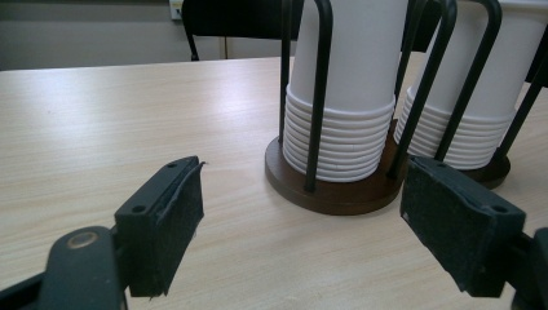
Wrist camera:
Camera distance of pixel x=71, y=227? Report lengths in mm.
170 mm
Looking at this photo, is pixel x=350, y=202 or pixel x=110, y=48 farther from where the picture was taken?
pixel x=110, y=48
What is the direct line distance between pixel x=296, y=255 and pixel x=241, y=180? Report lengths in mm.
77 mm
